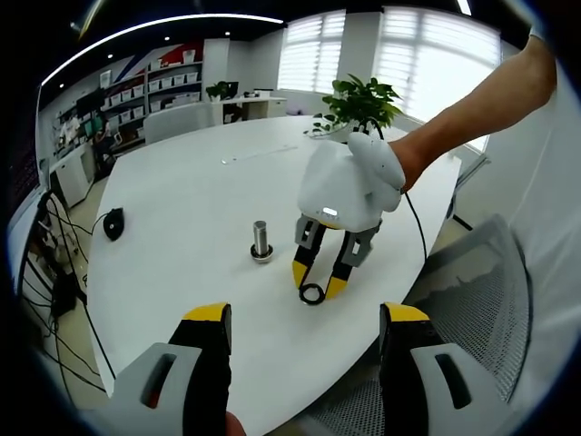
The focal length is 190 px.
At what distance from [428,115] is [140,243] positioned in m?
2.942

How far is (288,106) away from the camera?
11.281 ft

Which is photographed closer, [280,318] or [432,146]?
[432,146]

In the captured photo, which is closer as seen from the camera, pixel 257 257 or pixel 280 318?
pixel 280 318

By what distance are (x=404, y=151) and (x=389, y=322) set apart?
0.572ft

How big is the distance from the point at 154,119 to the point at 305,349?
1.176 meters

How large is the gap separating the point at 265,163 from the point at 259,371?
53.3 cm

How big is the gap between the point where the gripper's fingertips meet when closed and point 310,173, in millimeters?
103

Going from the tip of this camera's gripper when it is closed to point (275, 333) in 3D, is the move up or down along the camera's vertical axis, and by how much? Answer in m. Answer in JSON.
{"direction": "down", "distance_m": 0.078}

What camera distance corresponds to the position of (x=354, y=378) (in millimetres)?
166

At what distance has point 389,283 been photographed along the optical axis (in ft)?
0.910

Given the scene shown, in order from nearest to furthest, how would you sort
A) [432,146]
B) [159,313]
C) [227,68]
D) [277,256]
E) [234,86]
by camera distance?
[432,146] → [159,313] → [277,256] → [234,86] → [227,68]

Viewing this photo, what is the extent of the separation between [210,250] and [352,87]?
1008 millimetres

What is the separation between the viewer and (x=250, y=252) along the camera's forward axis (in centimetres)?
30.3

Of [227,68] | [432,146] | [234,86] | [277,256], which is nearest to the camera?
[432,146]

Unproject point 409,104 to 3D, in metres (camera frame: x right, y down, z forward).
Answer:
(1.514, -1.618, 1.960)

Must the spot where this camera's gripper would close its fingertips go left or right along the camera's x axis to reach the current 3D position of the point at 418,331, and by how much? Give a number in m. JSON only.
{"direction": "right", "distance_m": 0.054}

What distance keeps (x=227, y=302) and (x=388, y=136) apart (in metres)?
1.378

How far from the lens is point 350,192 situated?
13.2 cm

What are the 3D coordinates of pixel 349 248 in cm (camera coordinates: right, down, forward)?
(5.6, 2.9, 21.0)

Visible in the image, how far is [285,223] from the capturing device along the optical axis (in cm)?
36.4

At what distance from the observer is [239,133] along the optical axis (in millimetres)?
826

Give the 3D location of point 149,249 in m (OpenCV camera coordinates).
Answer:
(-0.278, 0.049, 0.273)

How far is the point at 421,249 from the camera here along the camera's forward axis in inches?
13.55

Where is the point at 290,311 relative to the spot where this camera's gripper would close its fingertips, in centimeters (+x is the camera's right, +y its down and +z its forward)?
(-1.5, 5.8, 11.9)

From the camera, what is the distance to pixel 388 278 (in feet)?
0.936

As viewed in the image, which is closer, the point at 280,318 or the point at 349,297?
the point at 280,318
